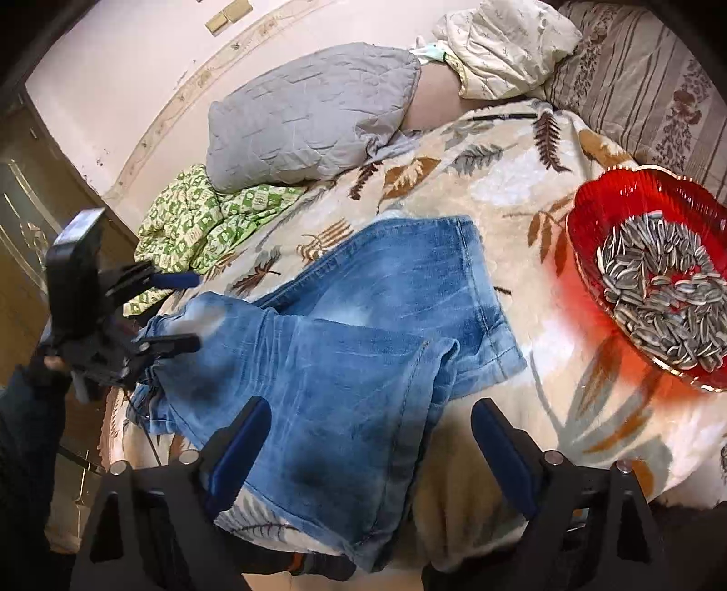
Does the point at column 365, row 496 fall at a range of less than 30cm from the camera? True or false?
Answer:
True.
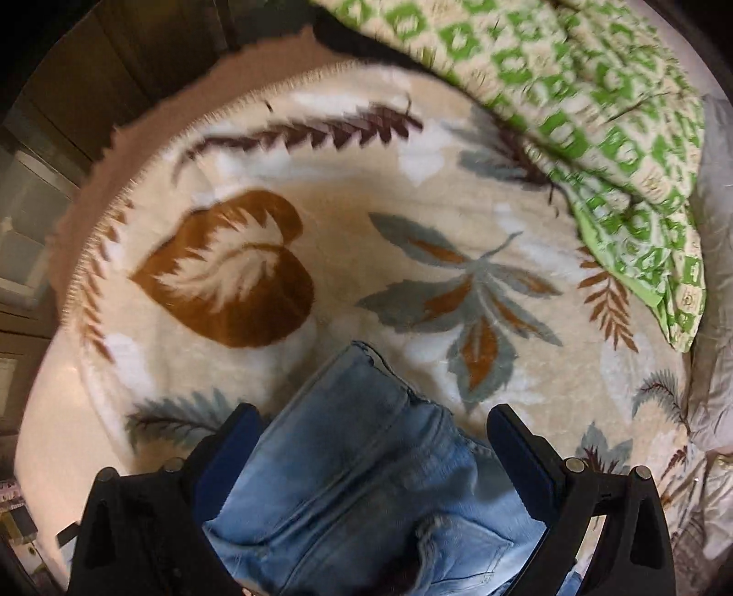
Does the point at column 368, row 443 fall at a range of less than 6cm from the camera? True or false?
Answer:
False.
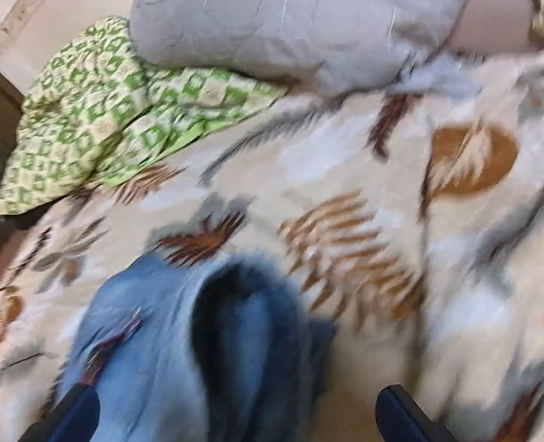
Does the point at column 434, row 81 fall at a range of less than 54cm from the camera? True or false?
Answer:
True.
